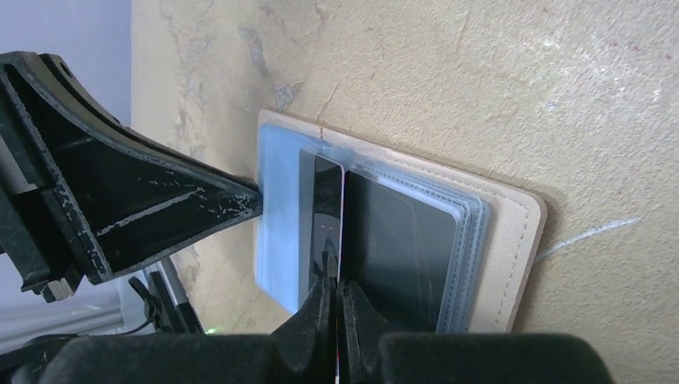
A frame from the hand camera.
**For point (x=416, y=28) and point (x=602, y=257), whose distance to the camera is larger?**
Point (x=416, y=28), by depth.

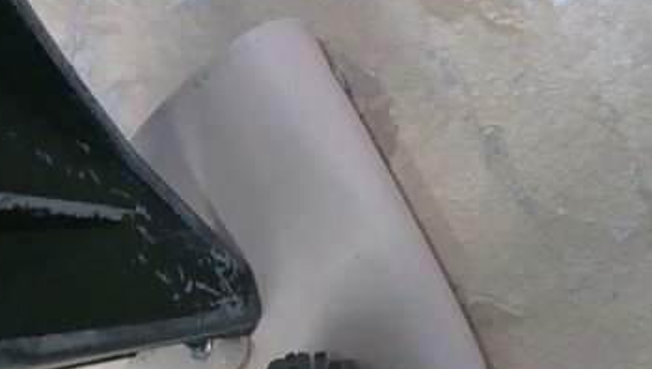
**For point (x=470, y=368) and point (x=243, y=204), whose distance to the camera is larger?**
Point (x=243, y=204), by depth.

